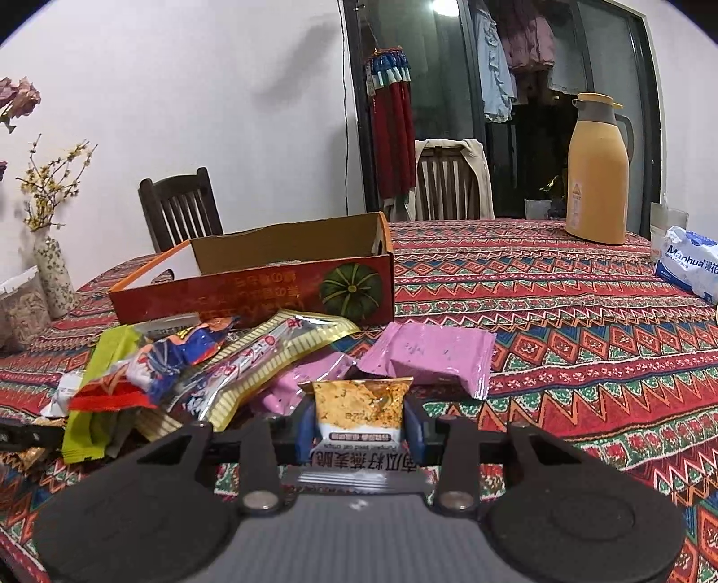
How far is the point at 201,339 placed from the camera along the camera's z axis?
22.7cm

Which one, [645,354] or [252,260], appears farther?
[252,260]

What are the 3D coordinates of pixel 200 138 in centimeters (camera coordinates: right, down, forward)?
(-69.0, -80.1, 116.3)

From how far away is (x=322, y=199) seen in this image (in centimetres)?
196.4

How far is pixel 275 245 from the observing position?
515 mm

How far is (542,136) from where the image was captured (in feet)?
9.578

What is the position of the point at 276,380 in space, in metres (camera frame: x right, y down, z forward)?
(-0.059, 0.040, 0.229)

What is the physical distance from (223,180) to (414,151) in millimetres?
935

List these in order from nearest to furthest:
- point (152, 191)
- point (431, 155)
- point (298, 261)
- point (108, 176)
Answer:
point (298, 261), point (108, 176), point (152, 191), point (431, 155)

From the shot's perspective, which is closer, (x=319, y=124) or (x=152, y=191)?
(x=152, y=191)

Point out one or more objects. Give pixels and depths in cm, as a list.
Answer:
- patterned tablecloth [561,323]: 29.1 cm
- open orange cardboard box [251,292]: 30.8 cm

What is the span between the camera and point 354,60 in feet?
4.978

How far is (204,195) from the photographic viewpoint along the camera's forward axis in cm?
119.4

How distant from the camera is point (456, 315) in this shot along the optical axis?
0.328 meters

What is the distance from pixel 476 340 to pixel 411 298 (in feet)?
0.450

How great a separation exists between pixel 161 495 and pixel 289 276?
262mm

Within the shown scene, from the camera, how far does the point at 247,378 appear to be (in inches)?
7.97

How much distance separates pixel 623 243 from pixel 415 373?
24.46 inches
